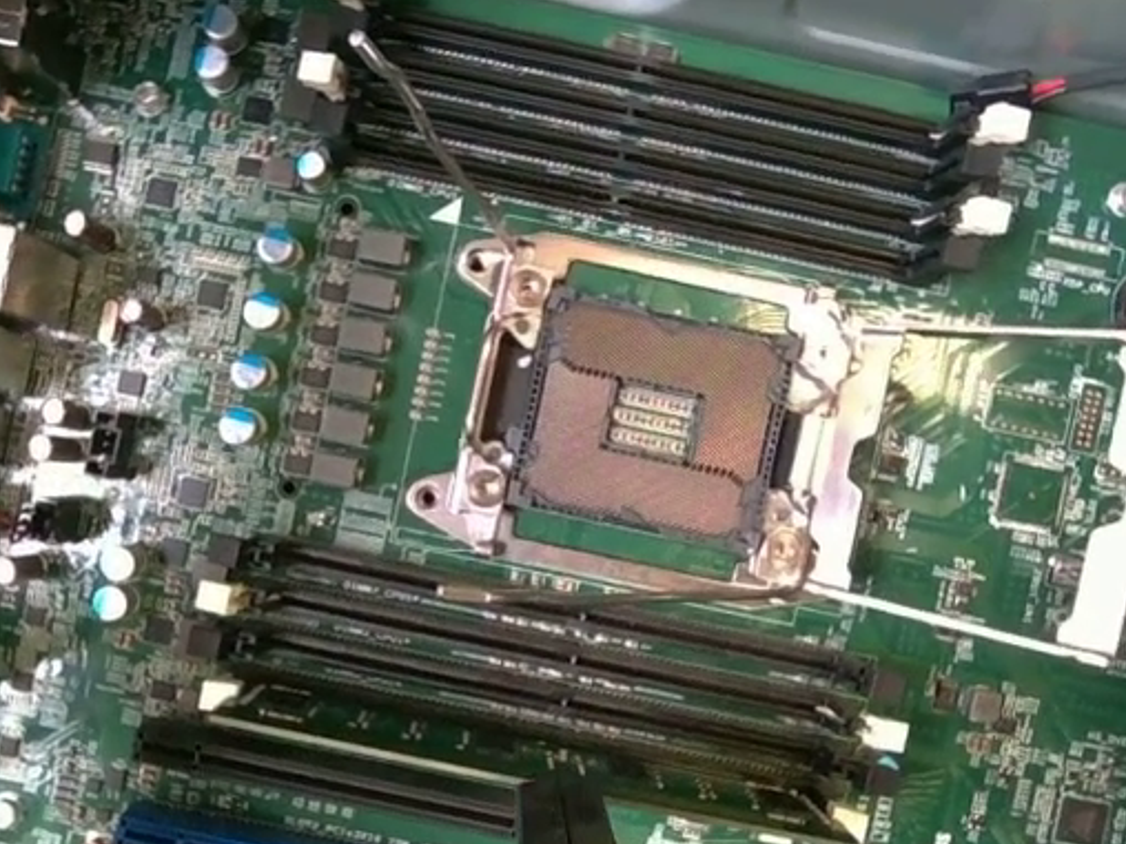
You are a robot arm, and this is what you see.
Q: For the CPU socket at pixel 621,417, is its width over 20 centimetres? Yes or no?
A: no
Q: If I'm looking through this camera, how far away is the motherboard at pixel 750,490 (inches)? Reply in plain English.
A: Seen from the camera, the motherboard at pixel 750,490 lies at a depth of 8.0 inches.
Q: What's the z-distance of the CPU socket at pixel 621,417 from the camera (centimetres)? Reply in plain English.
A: The estimated depth of the CPU socket at pixel 621,417 from the camera is 20.3 centimetres.
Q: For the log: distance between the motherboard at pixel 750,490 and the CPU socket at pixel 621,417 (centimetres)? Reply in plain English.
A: The CPU socket at pixel 621,417 lies at a distance from the motherboard at pixel 750,490 of about 3.4 centimetres.
